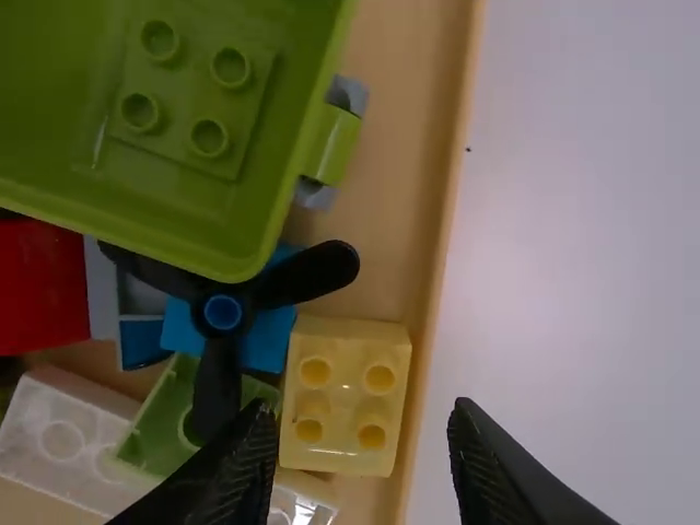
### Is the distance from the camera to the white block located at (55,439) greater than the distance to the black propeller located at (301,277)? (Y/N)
Y

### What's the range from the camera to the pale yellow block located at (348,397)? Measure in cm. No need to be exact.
around 11 centimetres

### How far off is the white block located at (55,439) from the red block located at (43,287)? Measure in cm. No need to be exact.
around 5 centimetres

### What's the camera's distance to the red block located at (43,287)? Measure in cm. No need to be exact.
around 10 centimetres

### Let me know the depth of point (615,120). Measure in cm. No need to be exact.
around 12 centimetres

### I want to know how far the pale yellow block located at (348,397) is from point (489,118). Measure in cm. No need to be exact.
around 9 centimetres

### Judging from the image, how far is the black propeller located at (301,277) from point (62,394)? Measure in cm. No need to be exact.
around 8 centimetres

